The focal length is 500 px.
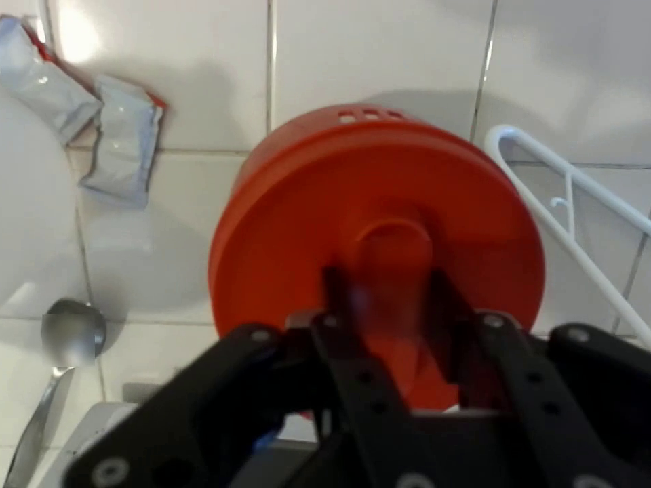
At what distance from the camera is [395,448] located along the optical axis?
0.253 feet

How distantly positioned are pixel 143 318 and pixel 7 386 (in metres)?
0.116

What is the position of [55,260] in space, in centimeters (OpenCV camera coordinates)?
(-16.5, 1.0, 29.5)

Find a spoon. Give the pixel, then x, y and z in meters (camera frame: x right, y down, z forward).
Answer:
(68, 335), at (-0.153, 0.055, 0.288)

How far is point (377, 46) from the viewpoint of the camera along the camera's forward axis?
0.836 ft

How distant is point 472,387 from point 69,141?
0.793 ft

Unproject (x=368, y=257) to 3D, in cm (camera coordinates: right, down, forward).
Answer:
(1.3, 0.4, 15.3)

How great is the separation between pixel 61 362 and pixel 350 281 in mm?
233

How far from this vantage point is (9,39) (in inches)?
9.45

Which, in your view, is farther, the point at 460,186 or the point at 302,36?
the point at 302,36

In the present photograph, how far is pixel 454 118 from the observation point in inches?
10.64

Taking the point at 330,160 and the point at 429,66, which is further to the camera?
the point at 429,66

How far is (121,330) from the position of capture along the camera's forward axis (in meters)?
0.317

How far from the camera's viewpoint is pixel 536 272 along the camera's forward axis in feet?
0.564

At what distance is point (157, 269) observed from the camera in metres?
0.299

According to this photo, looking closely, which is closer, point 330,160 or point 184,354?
point 330,160

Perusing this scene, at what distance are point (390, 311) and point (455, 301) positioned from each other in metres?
0.025

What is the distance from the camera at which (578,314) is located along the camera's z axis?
1.067 feet

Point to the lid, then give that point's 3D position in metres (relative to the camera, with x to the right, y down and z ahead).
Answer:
[281,238], at (-0.014, -0.002, 0.156)
